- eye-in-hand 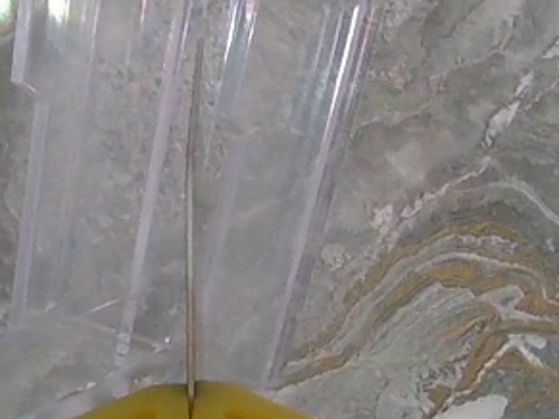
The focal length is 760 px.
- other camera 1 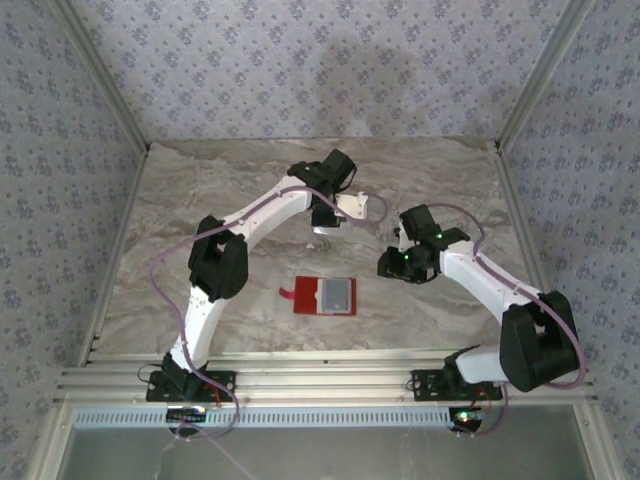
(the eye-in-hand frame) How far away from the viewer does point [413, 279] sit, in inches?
approx. 7.1in

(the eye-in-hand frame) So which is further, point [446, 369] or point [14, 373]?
point [14, 373]

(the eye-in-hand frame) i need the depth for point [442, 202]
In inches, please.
approx. 6.8in

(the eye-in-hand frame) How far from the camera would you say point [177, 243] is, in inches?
approx. 7.5in

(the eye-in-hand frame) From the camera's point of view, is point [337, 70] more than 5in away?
yes

